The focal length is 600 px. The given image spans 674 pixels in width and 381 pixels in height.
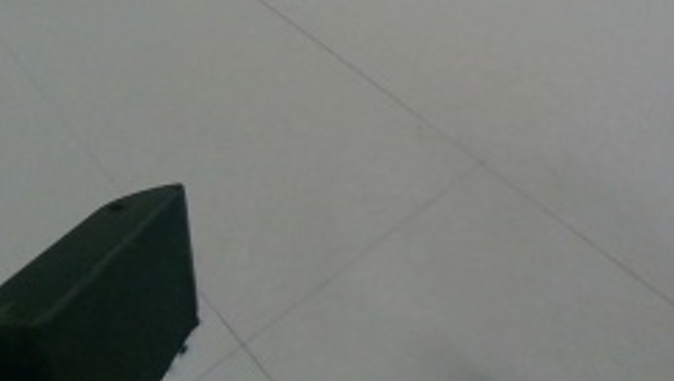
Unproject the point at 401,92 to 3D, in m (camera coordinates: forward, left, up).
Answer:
(0.221, -0.025, 0.037)

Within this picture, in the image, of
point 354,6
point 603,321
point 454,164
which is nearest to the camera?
point 603,321

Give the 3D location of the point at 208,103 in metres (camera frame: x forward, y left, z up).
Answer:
(0.226, 0.046, 0.032)

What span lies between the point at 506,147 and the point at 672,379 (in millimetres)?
88

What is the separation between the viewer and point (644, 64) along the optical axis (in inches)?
8.61

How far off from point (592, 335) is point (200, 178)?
0.131 m

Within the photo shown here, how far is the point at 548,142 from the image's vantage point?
0.656ft

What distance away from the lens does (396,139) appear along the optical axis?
20.8cm

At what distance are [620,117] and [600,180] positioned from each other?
31 millimetres

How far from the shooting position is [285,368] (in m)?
0.162

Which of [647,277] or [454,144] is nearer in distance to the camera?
[647,277]

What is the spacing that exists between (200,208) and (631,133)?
0.484 ft

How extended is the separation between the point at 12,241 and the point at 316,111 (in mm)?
105

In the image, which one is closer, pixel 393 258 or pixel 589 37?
pixel 393 258

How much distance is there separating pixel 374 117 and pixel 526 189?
0.060 meters

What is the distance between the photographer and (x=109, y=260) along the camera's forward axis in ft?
0.246

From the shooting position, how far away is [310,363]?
0.162m

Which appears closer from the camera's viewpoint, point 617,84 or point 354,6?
point 617,84

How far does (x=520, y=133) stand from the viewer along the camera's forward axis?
0.668 ft

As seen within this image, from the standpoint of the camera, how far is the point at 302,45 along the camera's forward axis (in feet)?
0.794

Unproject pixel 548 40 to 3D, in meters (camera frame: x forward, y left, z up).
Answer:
(0.232, -0.085, 0.061)

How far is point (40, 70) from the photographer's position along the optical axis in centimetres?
24.5

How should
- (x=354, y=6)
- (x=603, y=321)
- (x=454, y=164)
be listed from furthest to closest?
(x=354, y=6)
(x=454, y=164)
(x=603, y=321)
